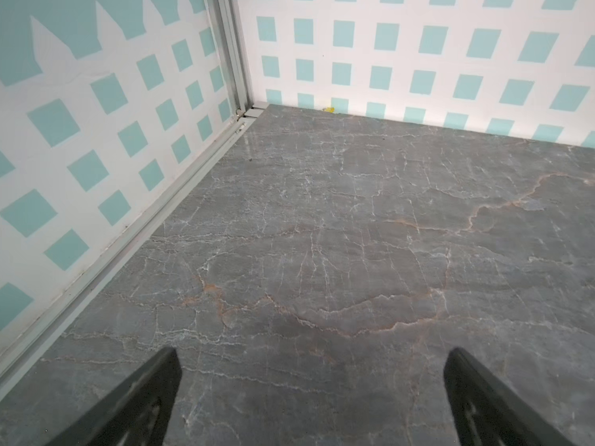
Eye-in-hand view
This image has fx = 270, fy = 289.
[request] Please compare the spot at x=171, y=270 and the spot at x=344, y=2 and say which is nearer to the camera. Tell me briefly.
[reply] The spot at x=171, y=270 sits closer.
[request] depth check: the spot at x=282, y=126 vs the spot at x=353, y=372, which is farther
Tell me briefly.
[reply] It would be the spot at x=282, y=126.
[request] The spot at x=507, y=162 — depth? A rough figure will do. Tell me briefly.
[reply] 0.30 m from the camera.
